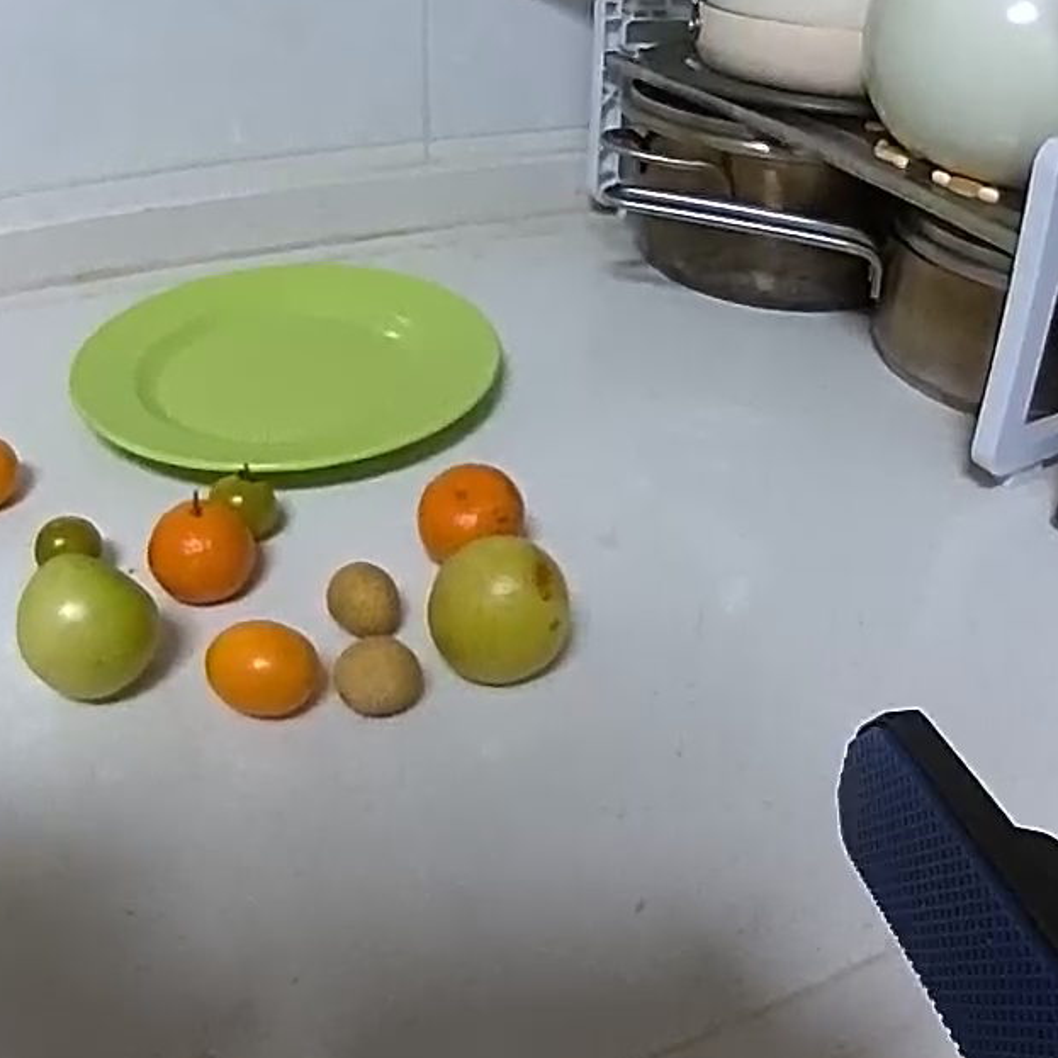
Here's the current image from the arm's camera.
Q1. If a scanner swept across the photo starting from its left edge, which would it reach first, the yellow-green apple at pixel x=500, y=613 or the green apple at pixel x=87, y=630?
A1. the green apple

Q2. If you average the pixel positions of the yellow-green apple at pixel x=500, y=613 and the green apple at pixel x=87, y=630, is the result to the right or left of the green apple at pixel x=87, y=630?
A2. right

